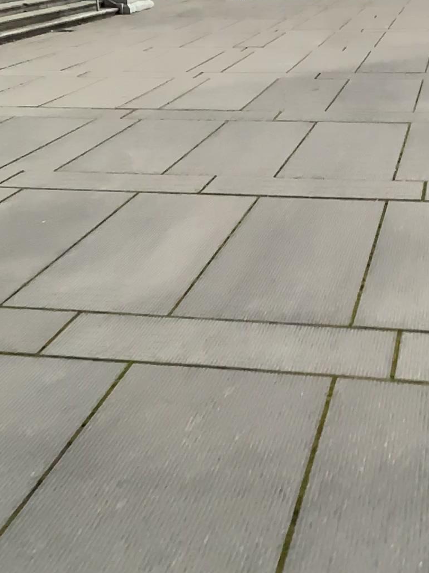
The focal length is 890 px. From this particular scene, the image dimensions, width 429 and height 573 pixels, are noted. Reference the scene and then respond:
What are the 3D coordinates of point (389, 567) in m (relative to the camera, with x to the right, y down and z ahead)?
(0.42, 0.67, 2.21)

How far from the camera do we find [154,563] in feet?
7.45

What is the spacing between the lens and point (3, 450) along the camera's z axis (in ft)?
9.12

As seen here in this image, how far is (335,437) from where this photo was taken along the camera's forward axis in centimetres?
275

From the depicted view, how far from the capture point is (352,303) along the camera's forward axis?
3.68 m

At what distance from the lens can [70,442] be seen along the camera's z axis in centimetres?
280

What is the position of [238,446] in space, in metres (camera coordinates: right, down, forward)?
(0.08, 0.47, 2.74)

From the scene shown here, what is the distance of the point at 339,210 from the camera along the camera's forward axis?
480cm

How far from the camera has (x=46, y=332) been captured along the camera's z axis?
3.55m

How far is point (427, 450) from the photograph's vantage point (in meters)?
2.66

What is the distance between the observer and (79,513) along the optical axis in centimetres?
247

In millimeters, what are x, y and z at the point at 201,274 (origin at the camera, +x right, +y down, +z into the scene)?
(-60, -58, 4066)
